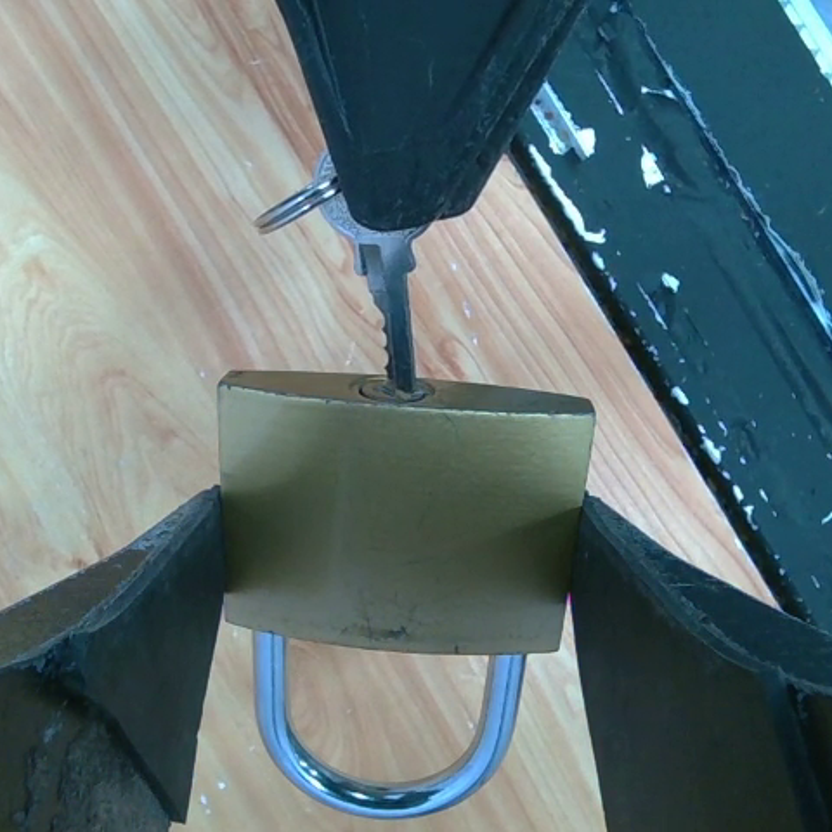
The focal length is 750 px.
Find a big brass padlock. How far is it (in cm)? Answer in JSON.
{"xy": [403, 498], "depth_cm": 13.1}
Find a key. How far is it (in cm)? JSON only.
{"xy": [382, 247], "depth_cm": 11.4}
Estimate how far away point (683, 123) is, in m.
0.28
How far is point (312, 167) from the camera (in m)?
0.28
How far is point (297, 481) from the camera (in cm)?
13.2
